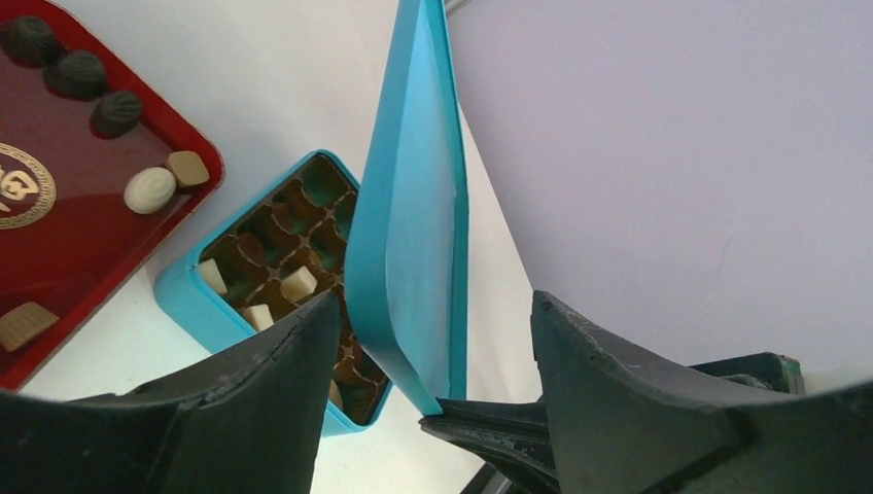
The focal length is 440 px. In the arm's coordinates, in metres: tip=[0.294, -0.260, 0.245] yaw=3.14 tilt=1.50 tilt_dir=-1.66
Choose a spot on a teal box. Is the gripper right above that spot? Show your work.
Teal box: pixel (374, 234)
Spot straight below the gripper: (406, 311)
Gap right in the picture ≈ -0.035 m
Gap up in the picture ≈ 0.005 m
Picture right, in the arm's axes = (cos(yaw), sin(yaw)) = (cos(3.14), sin(3.14)) = (-1.000, 0.002)
Picture up, in the arm's axes = (-sin(yaw), cos(yaw)) = (-0.002, -1.000)
Move = gap right × picture right + gap up × picture up = -0.035 × (-1.000, 0.002) + 0.005 × (-0.002, -1.000) = (0.035, -0.005) m
Target = tip + move = (0.294, -0.260) + (0.035, -0.005) = (0.329, -0.265) m
Length of the move = √(0.035² + (-0.005)²) = 0.035 m
Lined up (within 0.02 m)? 0.035 ≥ 0.02, so no
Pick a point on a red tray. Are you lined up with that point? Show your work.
Red tray: pixel (71, 256)
Spot straight below the gripper: (406, 311)
Gap right in the picture ≈ -0.072 m
Gap up in the picture ≈ 0.078 m
Picture right, in the arm's axes = (cos(yaw), sin(yaw)) = (cos(3.14), sin(3.14)) = (-1.000, 0.002)
Picture up, in the arm's axes = (-sin(yaw), cos(yaw)) = (-0.002, -1.000)
Move = gap right × picture right + gap up × picture up = -0.072 × (-1.000, 0.002) + 0.078 × (-0.002, -1.000) = (0.072, -0.078) m
Target = tip + move = (0.294, -0.260) + (0.072, -0.078) = (0.366, -0.338) m
Length of the move = √(0.072² + (-0.078)²) = 0.106 m
Lined up (within 0.02 m)? 0.106 ≥ 0.02, so no
